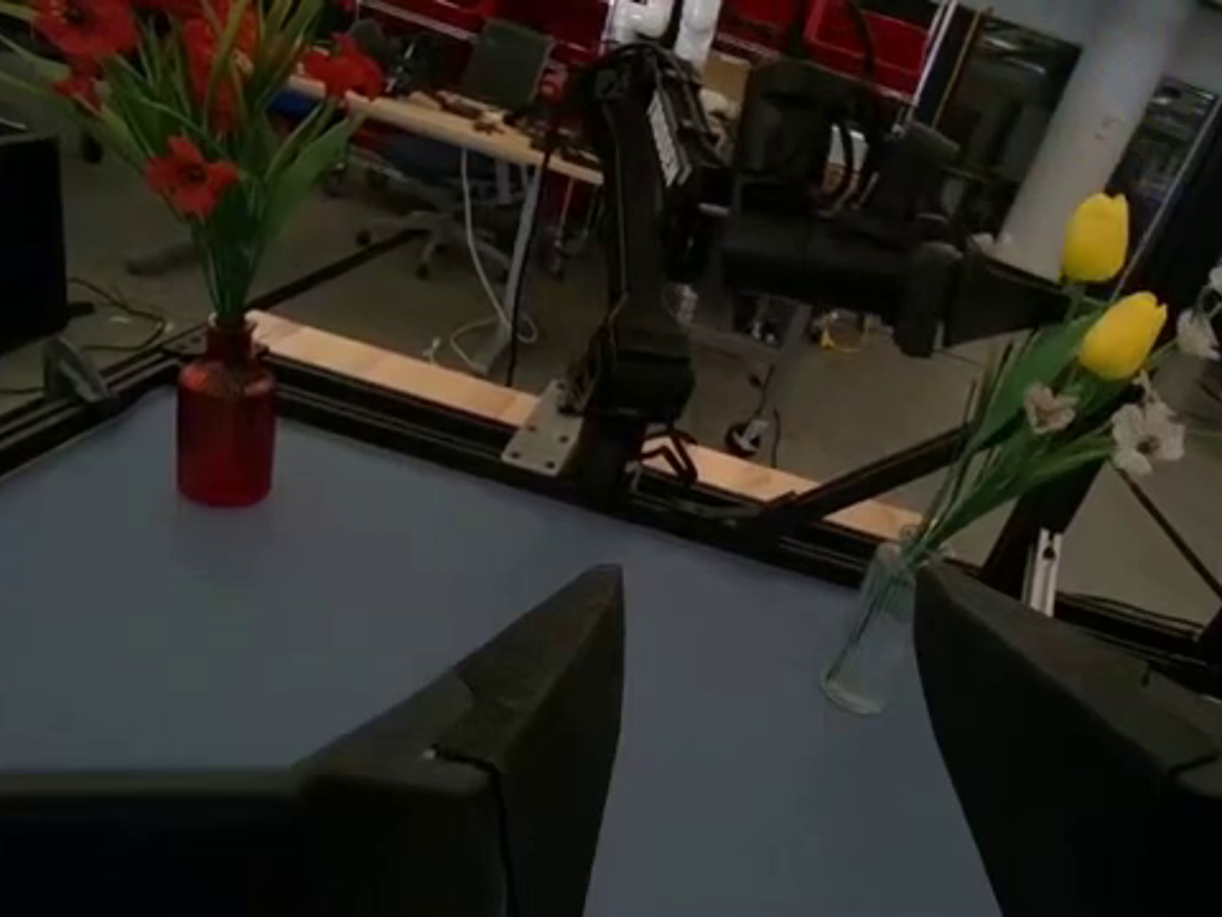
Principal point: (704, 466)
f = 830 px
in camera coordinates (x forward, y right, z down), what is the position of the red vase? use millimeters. 535, -312, -54
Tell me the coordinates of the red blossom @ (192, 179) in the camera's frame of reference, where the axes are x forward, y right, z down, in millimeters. 370, -231, -130
